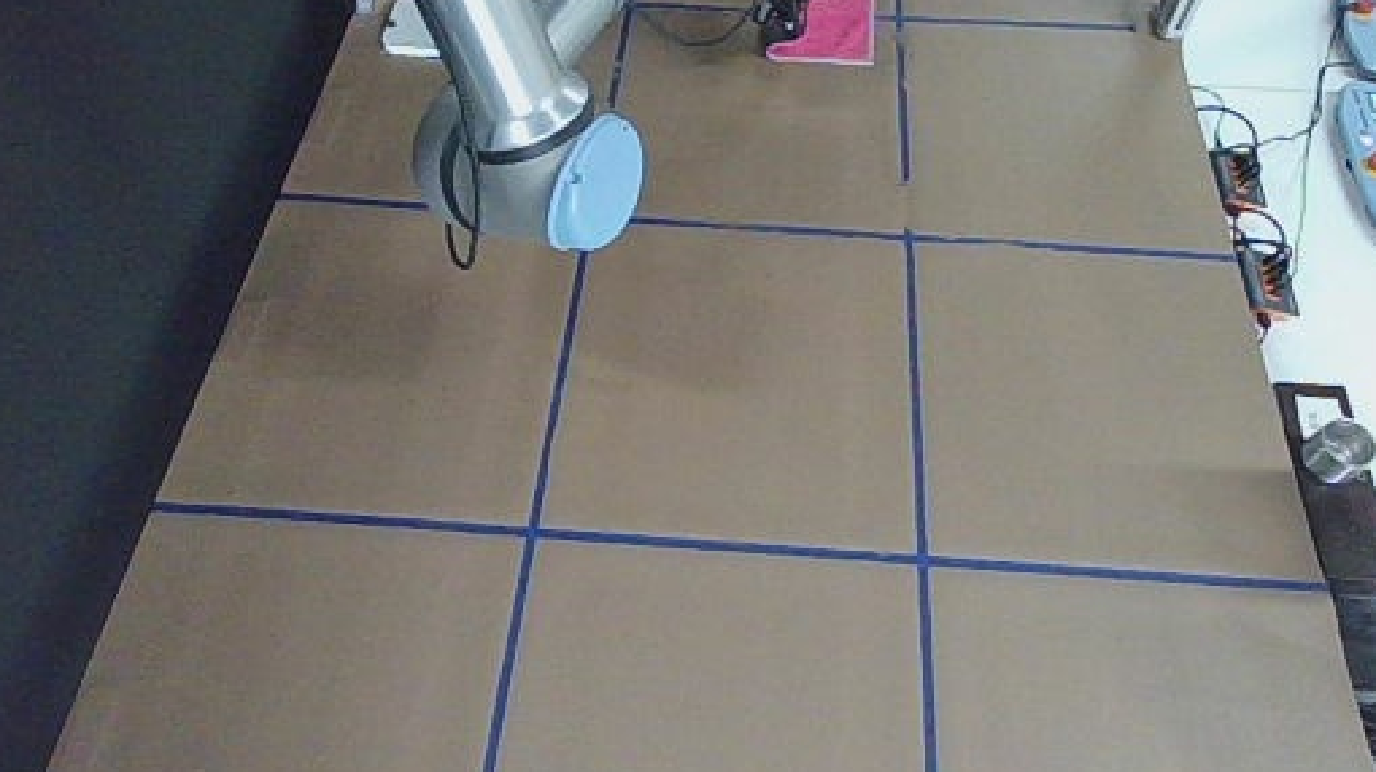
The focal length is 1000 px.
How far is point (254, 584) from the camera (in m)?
0.997
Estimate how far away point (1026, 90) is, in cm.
139.2
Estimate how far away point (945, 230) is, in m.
1.249
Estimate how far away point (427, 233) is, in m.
1.240
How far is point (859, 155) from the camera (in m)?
1.318
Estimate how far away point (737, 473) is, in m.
1.061
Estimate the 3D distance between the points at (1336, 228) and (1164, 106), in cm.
29.4
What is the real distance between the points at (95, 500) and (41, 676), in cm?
17.9
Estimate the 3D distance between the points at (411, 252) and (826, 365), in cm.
52.7
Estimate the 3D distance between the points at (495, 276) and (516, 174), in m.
0.416
